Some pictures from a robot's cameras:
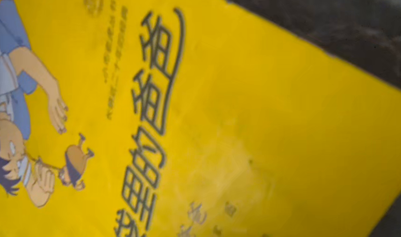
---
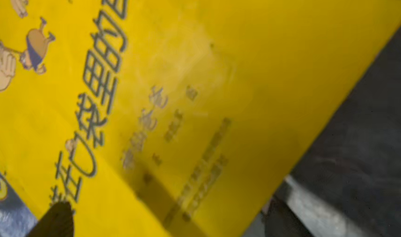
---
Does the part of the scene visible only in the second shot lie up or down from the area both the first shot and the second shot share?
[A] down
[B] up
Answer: [A] down
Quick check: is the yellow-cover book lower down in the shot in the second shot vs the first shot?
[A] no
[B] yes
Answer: [A] no
